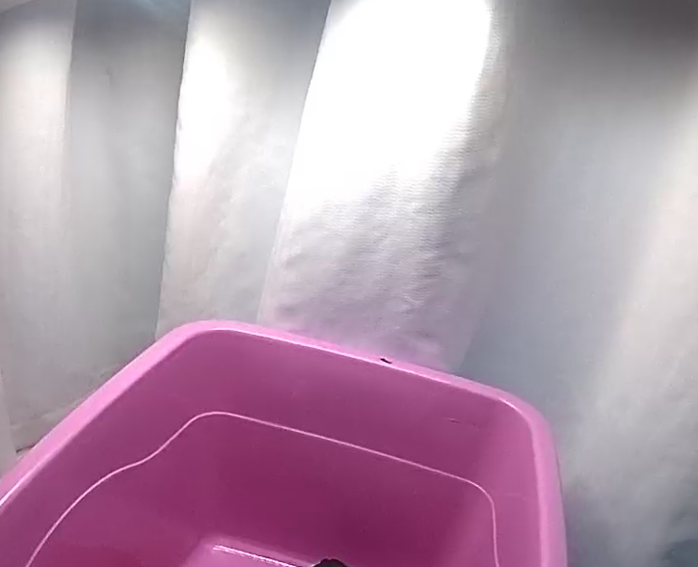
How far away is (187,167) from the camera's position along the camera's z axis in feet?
1.290

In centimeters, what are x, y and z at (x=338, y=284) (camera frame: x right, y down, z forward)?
(-0.6, 0.1, 36.7)

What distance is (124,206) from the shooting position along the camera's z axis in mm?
466

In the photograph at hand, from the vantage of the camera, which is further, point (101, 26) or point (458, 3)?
point (101, 26)

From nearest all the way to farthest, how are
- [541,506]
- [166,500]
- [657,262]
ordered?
[541,506], [657,262], [166,500]

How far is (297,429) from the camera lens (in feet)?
1.288

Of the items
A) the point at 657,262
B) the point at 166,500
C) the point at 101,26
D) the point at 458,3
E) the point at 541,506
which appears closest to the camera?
the point at 541,506

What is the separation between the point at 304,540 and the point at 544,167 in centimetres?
31.8

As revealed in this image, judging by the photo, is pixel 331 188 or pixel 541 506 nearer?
pixel 541 506

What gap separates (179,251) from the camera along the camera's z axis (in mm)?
418

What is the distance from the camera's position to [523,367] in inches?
16.12

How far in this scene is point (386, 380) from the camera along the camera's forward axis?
370mm

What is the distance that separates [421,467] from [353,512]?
0.065 m

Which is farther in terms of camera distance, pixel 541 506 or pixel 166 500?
pixel 166 500

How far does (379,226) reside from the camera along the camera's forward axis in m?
0.343

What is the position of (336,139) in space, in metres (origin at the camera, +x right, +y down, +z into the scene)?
(-0.006, -0.086, 0.343)

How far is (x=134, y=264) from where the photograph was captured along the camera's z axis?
48.9 centimetres

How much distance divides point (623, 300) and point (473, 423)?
0.426ft

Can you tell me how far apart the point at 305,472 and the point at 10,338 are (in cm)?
24.5

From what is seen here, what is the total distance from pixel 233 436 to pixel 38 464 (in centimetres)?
18.1

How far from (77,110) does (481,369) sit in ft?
1.169

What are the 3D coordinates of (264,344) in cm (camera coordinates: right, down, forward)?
(-5.5, 4.0, 38.3)

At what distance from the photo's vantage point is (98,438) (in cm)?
28.2
